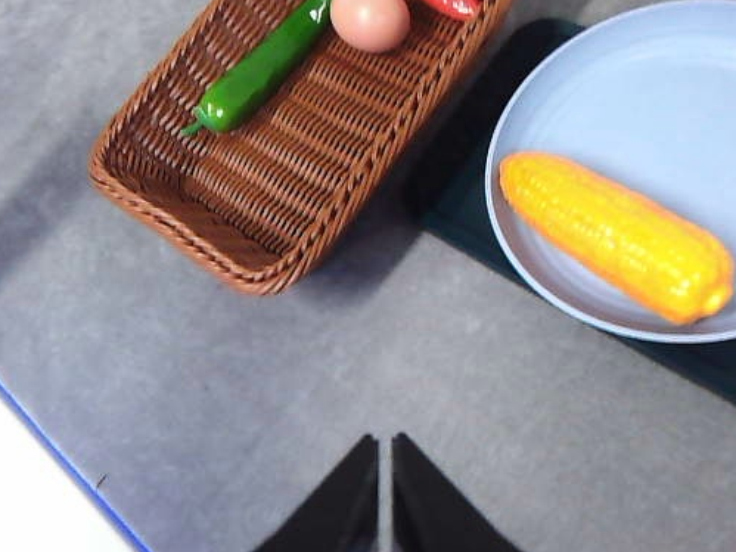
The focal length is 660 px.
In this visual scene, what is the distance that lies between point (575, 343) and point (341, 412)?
5.43 inches

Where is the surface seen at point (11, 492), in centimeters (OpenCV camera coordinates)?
(-23.3, 14.2, 43.8)

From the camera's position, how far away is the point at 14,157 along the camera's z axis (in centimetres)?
57.5

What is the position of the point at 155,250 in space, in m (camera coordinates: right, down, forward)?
(-0.152, -0.018, 0.481)

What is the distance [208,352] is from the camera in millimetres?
432

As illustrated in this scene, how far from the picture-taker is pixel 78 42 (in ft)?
2.00

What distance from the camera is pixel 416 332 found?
15.32 inches

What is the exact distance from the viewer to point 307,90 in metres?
0.47

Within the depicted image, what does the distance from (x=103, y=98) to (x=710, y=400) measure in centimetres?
50.3

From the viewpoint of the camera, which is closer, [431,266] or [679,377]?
[679,377]

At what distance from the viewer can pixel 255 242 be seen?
0.44 metres

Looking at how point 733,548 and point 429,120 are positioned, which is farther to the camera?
point 429,120

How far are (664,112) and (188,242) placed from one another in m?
0.28

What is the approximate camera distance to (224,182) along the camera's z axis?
0.47 m

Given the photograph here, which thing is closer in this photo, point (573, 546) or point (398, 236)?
point (573, 546)

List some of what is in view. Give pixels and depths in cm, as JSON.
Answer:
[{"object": "tan egg", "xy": [370, 16], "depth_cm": 43.6}, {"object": "long green pepper", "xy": [270, 62], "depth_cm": 46.3}]

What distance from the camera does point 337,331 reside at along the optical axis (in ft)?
1.33

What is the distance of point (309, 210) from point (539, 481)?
0.22m
